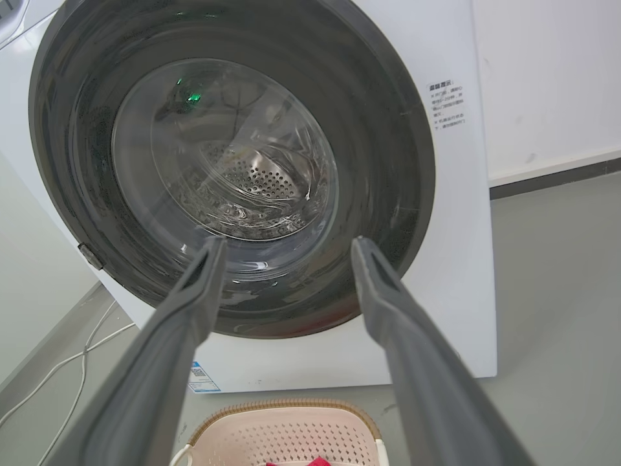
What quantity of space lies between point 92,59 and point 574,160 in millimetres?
1157

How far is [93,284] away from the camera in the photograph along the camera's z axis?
4.282 feet

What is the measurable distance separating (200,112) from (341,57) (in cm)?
19.8

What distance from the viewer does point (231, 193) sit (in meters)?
0.47

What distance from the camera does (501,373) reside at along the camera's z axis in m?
0.59

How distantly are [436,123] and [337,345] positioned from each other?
394 millimetres

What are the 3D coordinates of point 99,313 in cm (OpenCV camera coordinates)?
(-88.2, 33.7, 126.4)

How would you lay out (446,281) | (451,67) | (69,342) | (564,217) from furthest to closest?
(69,342) → (564,217) → (446,281) → (451,67)

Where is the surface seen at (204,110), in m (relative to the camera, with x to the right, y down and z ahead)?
(-0.135, -0.155, 0.393)

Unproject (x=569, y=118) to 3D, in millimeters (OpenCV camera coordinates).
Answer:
(684, -304, 878)

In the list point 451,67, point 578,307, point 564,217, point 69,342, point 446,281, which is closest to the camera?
point 451,67

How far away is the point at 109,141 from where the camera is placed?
1.292 feet

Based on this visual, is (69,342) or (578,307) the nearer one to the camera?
(578,307)

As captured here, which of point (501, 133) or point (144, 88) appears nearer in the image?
point (144, 88)

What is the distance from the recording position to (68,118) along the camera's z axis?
14.25 inches

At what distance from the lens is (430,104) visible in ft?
1.10

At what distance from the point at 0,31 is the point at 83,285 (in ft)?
3.88

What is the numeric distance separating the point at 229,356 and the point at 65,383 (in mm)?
767

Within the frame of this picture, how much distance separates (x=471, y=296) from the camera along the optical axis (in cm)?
47.2

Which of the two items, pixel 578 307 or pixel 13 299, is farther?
pixel 13 299

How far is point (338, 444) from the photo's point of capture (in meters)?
0.51

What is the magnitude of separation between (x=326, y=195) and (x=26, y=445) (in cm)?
109.4

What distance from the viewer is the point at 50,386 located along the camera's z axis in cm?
97.9
